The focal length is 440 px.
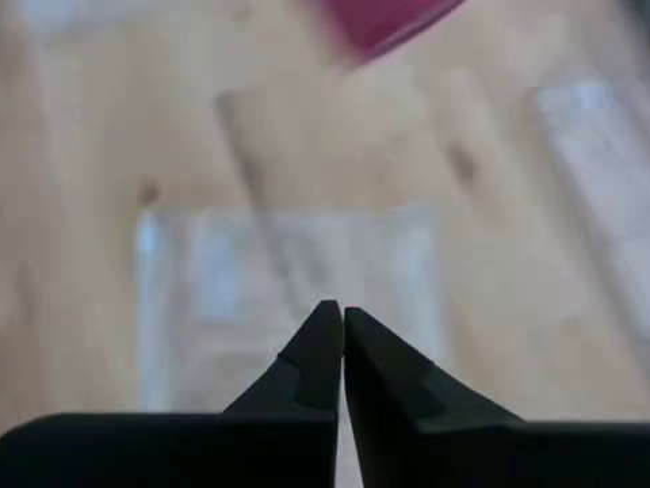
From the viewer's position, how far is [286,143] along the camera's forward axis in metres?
0.26

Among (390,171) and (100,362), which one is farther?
(390,171)

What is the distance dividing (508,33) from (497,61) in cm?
3.1

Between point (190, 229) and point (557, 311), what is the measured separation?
0.700ft

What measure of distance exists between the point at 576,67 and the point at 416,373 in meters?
0.35

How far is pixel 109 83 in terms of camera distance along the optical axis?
24.4 centimetres

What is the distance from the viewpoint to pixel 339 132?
0.879 ft

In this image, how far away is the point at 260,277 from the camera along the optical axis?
227 mm

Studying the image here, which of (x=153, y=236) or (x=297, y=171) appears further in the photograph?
(x=297, y=171)

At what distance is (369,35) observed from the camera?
29.9 cm

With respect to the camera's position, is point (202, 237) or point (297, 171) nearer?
point (202, 237)

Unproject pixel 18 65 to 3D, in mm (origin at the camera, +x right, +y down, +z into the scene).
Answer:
(-173, -100, 235)

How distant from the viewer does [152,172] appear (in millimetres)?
233

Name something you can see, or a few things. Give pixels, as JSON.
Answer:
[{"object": "clear plastic bag", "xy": [287, 293]}]

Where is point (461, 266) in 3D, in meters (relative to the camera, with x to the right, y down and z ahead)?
(0.078, 0.013, 0.256)

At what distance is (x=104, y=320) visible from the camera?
7.99 inches

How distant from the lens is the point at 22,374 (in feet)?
0.62

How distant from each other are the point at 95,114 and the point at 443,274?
215 mm
